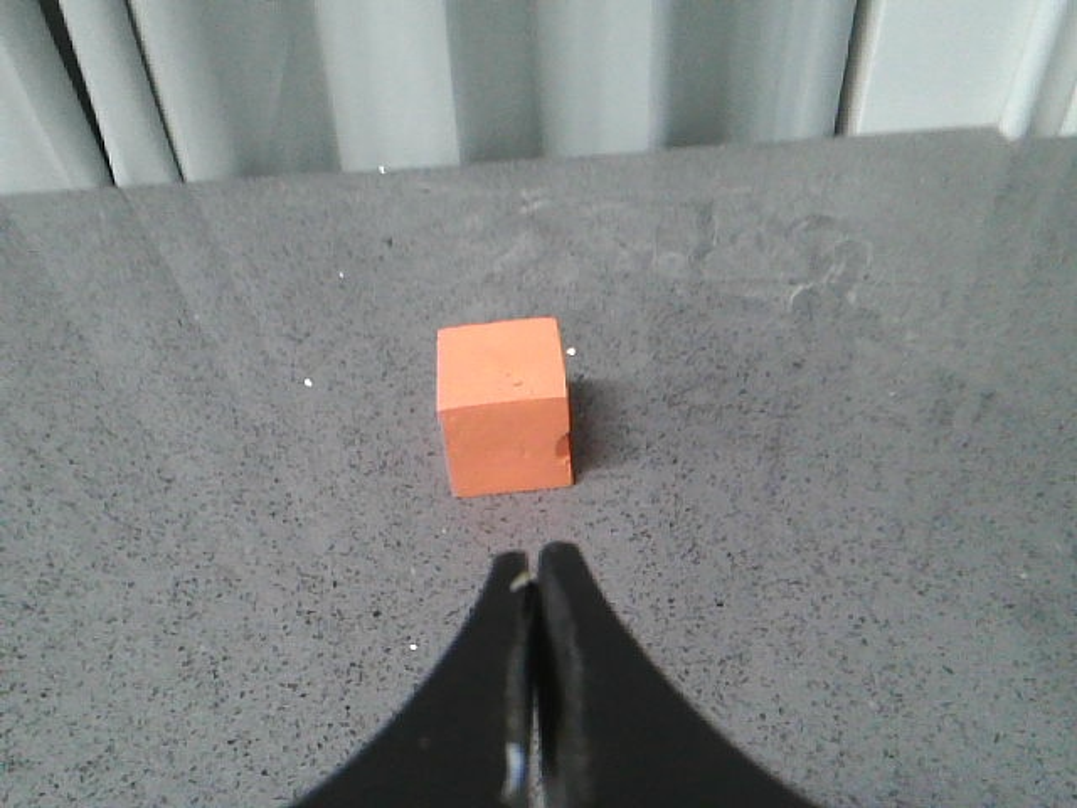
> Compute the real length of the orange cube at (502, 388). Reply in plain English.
The longest visible dimension of the orange cube at (502, 388) is 8.3 centimeters.
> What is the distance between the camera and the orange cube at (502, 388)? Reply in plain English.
The orange cube at (502, 388) sits 37.5 centimeters from the camera.
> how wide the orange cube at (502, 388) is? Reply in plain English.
To fit around the orange cube at (502, 388), the fingers should spread 5.9 centimeters.
